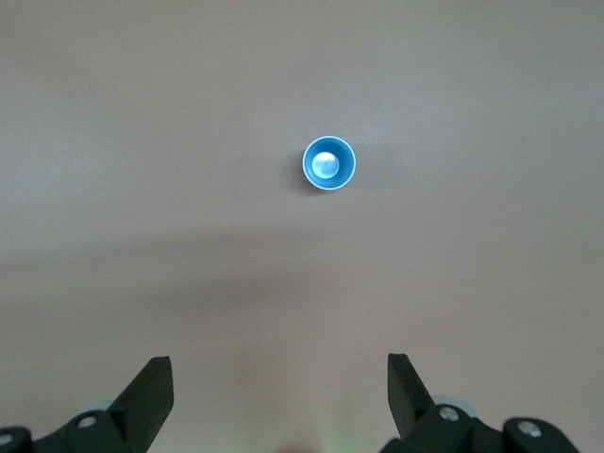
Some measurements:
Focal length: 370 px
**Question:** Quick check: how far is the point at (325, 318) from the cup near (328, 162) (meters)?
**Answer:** I'd say 0.288m.

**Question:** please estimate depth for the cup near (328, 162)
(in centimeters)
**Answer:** Maybe 63.3cm.

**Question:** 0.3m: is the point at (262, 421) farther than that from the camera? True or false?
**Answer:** True.

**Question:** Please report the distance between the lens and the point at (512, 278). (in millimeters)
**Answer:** Approximately 666mm.

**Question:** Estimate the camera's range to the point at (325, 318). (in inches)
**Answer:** I'd say 27.0in.

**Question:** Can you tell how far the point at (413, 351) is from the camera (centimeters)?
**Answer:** 69.3cm.

